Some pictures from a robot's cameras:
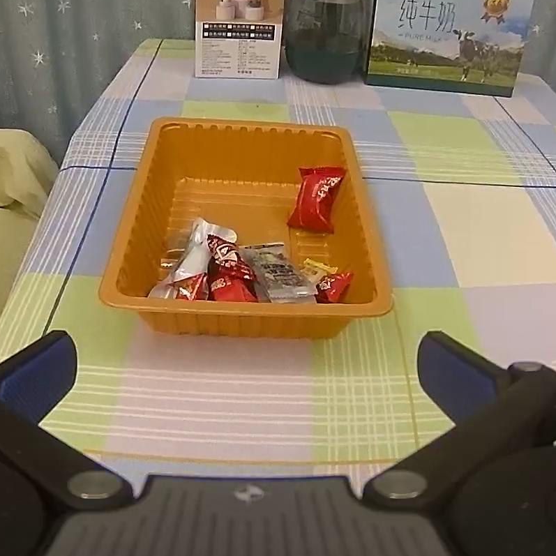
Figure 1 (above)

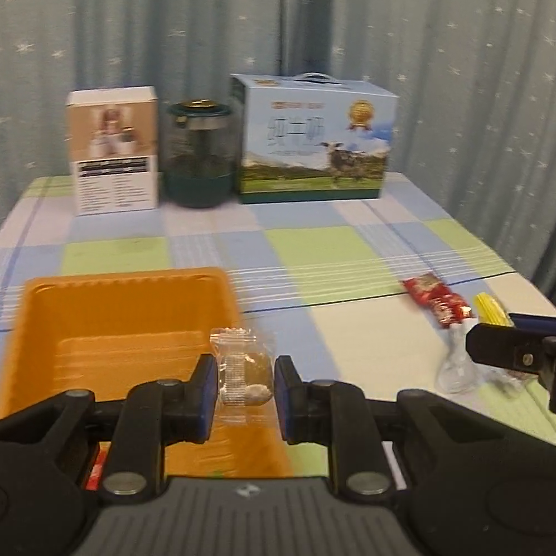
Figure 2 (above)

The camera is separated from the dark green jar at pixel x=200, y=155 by 63.2 cm.
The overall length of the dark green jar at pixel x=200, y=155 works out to 17.4 cm.
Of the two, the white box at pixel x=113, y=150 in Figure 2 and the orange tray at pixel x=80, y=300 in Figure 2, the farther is the white box.
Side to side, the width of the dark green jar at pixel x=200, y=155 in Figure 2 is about 9.9 cm.
